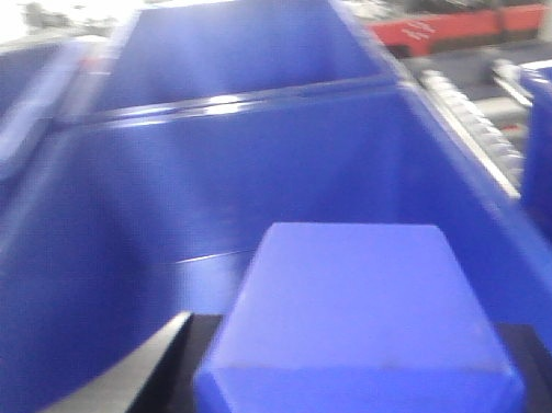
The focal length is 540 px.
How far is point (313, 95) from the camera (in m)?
0.535
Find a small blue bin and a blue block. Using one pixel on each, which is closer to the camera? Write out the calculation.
Small blue bin: pixel (239, 49), depth ≈ 91.4 cm
Blue block: pixel (359, 386), depth ≈ 7.2 cm
Compare the depths: 7.2 < 91.4
Answer: blue block
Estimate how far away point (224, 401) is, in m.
0.069
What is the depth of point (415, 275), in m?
0.100
